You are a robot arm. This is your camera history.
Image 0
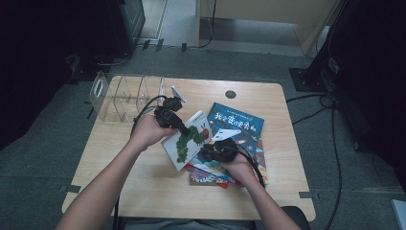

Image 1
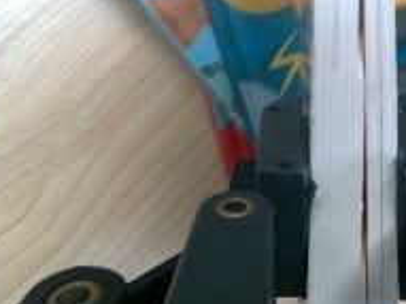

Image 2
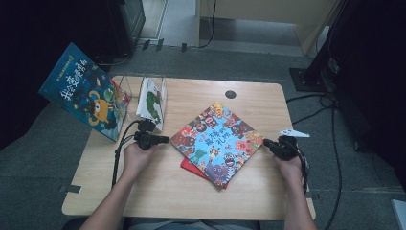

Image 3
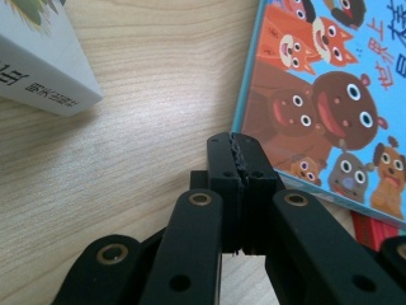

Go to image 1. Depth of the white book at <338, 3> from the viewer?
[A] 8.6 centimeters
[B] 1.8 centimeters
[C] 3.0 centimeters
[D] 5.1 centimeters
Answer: [A]
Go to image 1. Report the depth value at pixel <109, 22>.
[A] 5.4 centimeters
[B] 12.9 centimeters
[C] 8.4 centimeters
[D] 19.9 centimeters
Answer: [D]
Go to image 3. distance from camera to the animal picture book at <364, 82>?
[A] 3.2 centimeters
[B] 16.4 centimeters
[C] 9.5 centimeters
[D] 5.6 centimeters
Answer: [B]
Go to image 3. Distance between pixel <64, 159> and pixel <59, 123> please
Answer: 1.4 centimeters
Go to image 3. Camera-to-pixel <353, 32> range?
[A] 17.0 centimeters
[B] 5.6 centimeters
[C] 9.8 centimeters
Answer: [A]
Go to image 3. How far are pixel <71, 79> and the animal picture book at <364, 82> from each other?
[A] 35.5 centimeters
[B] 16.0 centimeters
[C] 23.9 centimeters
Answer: [B]
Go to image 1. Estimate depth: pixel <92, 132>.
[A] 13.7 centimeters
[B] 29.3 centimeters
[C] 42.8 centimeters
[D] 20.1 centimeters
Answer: [D]
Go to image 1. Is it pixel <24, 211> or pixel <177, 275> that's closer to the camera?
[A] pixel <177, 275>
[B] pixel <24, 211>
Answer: [A]
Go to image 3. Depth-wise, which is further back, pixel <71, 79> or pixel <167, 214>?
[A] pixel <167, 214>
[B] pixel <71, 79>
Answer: [A]
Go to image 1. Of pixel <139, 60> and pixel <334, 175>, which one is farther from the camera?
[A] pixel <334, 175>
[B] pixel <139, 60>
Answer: [B]
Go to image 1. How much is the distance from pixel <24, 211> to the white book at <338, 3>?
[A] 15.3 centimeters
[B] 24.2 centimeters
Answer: [A]
